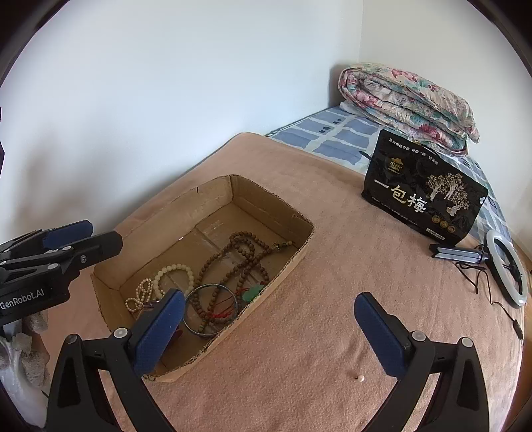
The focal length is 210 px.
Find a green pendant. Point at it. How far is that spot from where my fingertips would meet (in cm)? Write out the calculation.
Where the fingertips would meet: at (269, 287), depth ≈ 12.9 cm
Green pendant: at (246, 294), depth ≈ 24.4 cm
Forward = object depth − fingertip depth = 24.4 − 12.9 = 11.5 cm
Right of the fingertips ≈ -2.7 cm
Down from the fingertips ≈ 4.2 cm
Straight-line distance = √(forward² + right² + down²) = √(11.5² + (-2.7)² + 4.2²) = 12.5 cm
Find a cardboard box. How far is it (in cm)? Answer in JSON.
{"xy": [193, 228], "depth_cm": 31.0}
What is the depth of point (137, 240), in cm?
24.0
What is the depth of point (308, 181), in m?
0.406
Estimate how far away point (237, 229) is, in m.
0.310
